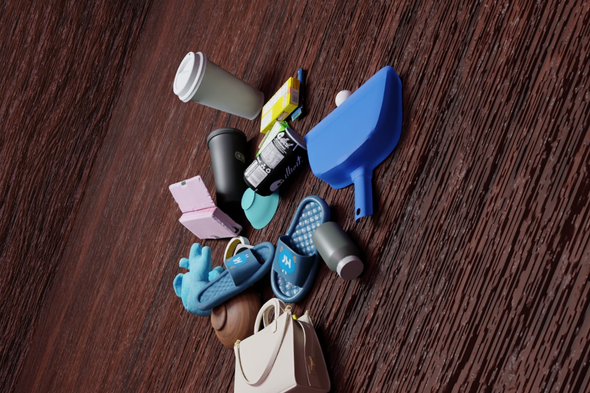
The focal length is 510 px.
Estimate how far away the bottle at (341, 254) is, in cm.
87.5
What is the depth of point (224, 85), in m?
1.260
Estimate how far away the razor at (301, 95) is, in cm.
118.1
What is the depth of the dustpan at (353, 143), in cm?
91.7
